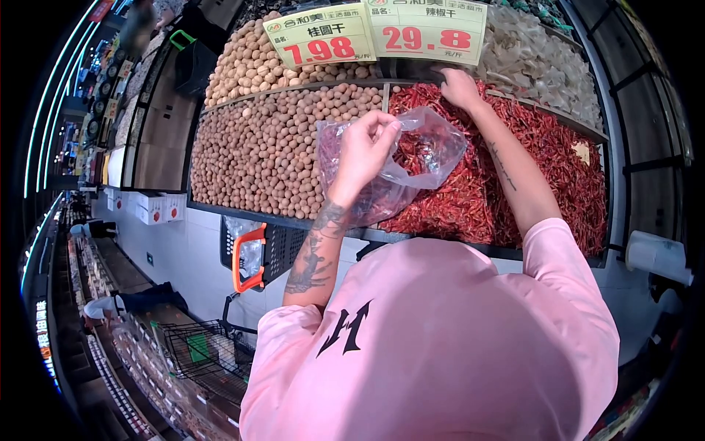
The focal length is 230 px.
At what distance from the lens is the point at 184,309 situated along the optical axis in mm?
2132

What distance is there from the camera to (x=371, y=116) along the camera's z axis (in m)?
0.295

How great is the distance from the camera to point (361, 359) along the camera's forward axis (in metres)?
0.183

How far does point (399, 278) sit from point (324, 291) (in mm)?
135

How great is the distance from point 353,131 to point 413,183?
127 mm

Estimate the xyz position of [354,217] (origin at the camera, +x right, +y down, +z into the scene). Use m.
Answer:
(-0.009, 0.002, 0.505)

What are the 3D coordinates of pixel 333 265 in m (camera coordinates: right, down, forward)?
(-0.041, 0.081, 0.366)

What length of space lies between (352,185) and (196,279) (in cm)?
252.5

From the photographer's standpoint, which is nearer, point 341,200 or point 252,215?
point 341,200

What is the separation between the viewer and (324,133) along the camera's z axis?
49.8 cm

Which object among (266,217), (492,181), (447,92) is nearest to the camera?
(447,92)

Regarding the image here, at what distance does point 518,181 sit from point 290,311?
1.382 ft

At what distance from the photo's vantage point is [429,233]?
20.96 inches

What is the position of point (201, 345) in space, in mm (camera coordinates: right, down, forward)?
(-1058, 869, 1051)

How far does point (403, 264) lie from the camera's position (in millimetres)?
348

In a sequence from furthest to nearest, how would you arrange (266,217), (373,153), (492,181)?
(266,217)
(492,181)
(373,153)

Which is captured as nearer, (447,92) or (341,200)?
(341,200)

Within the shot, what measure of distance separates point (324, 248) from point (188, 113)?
2.301 meters

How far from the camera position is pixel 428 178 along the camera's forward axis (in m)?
0.382

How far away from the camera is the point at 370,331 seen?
21.6 centimetres

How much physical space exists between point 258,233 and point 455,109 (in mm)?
871

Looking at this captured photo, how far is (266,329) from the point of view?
0.307 m

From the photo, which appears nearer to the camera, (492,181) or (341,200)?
(341,200)
